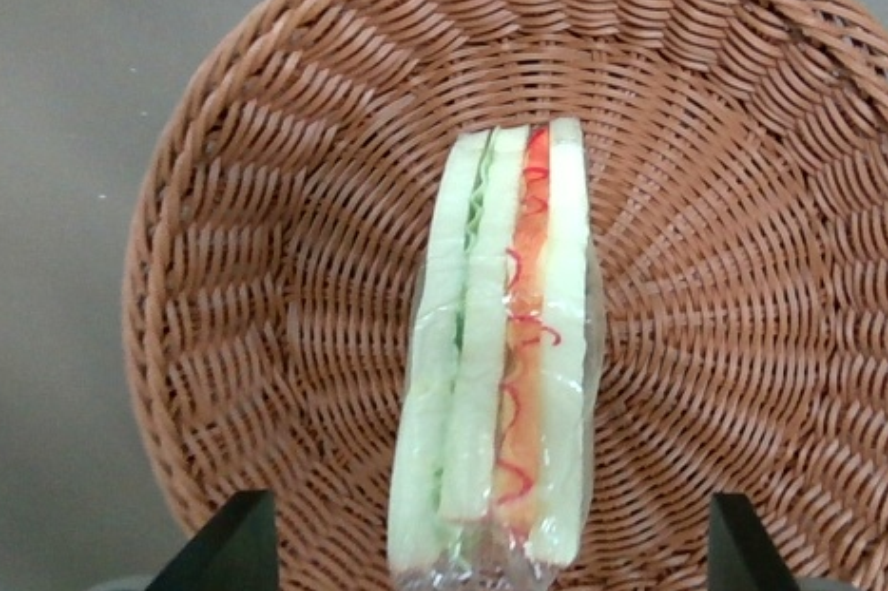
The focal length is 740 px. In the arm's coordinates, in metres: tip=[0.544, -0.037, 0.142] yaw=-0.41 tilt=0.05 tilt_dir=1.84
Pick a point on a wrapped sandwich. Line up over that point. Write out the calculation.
Wrapped sandwich: pixel (497, 392)
Spot straight below the gripper: (506, 467)
Offset right in the image ≈ -0.004 m
Offset up in the image ≈ 0.016 m
Image right, in the arm's axes = (cos(yaw), sin(yaw)) = (cos(-0.41), sin(-0.41)) = (0.917, -0.399)
Image up, in the arm's axes = (-sin(yaw), cos(yaw)) = (0.399, 0.917)
Move = offset right * image right + offset up * image up = -0.004 * (0.917, -0.399) + 0.016 * (0.399, 0.917) = (0.003, 0.016) m
Target = tip + move = (0.544, -0.037) + (0.003, 0.016) = (0.547, -0.021) m
Length of the move = sqrt(0.003^2 + 0.016^2) = 0.016 m
Lined up before the move (within 0.02 m)? 0.016 < 0.02, so yes
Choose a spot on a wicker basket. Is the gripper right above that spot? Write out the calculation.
Wicker basket: pixel (793, 204)
Spot straight below the gripper: (506, 467)
Offset right in the image ≈ 0.100 m
Offset up in the image ≈ 0.061 m
Image right, in the arm's axes = (cos(yaw), sin(yaw)) = (cos(-0.41), sin(-0.41)) = (0.917, -0.399)
Image up, in the arm's axes = (-sin(yaw), cos(yaw)) = (0.399, 0.917)
Move = offset right * image right + offset up * image up = 0.100 * (0.917, -0.399) + 0.061 * (0.399, 0.917) = (0.116, 0.016) m
Target = tip + move = (0.544, -0.037) + (0.116, 0.016) = (0.660, -0.021) m
Length of the move = sqrt(0.116^2 + 0.016^2) = 0.117 m
Lined up (within 0.02 m)? 0.117 >= 0.02, so no
